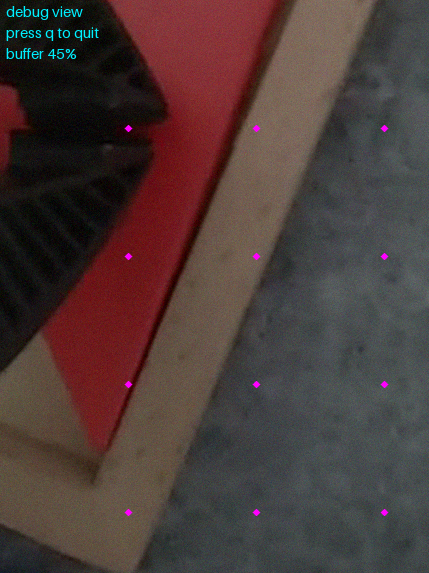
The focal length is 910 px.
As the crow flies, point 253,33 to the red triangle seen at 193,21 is 9 mm.
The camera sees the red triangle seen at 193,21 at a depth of 127 mm.
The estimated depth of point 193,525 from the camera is 145 mm.
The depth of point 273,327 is 142 mm.
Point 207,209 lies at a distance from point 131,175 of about 16 mm.
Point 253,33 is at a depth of 125 mm.
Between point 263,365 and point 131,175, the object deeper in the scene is point 263,365.
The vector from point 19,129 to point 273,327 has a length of 49 mm.
